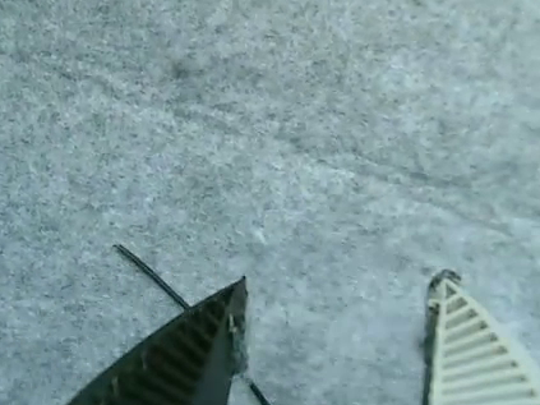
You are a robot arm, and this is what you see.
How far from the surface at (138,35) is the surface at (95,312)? Approx. 8.8 cm
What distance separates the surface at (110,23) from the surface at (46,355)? Approx. 10.9 cm
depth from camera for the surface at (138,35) Approx. 17.1 cm
